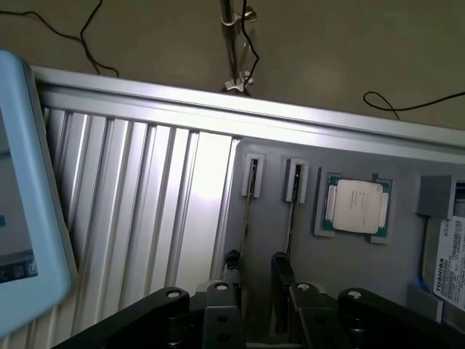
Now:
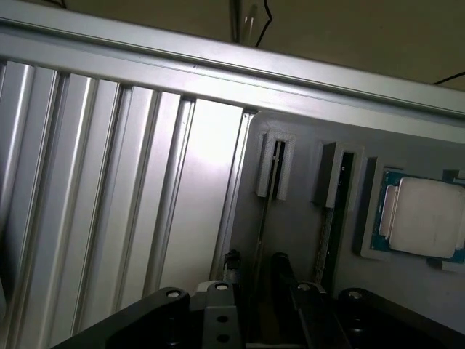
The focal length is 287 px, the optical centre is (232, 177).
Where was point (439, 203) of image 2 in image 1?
[365, 195]
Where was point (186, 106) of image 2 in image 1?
[193, 137]
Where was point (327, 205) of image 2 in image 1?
[287, 200]
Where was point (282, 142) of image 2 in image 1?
[255, 160]
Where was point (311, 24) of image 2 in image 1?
[303, 44]
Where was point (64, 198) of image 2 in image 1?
[112, 204]
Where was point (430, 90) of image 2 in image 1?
[357, 118]
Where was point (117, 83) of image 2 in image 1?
[146, 124]
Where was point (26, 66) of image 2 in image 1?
[85, 115]
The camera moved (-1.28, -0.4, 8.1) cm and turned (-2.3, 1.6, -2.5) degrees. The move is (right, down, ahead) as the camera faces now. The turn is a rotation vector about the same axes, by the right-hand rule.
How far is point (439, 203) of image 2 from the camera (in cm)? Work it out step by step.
Match in image 1: (365, 195)
Lens distortion: small
With the camera's turn undone = (365, 195) rotated by (2.3, -1.6, 2.5) degrees = (354, 189)
Shift in x = 354 - 439 = -85 px
Pixels from centre = 354 - 232 = 122 px
Depth = (focal length · move right - pixels from centre · move ahead) / shift = (287 · (-1.28) - 122 · 8.1) / (-85) = (-367.36 - 988.2) / (-85) = -1355.56 / (-85) = 15.9 cm
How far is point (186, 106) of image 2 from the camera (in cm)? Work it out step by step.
Match in image 1: (193, 137)
Lens distortion: small
With the camera's turn undone = (193, 137) rotated by (2.3, -1.6, 2.5) degrees = (187, 123)
Shift in y = 123 - 106 = 17 px
Pixels from centre = 123 - 177 = -54 px
Depth = (focal length · move down - pixels from centre · move ahead) / shift = (287 · (-0.4) - (-54) · 8.1) / 17 = (-114.8 - (-437.4)) / 17 = 322.6 / 17 = 19.0 cm
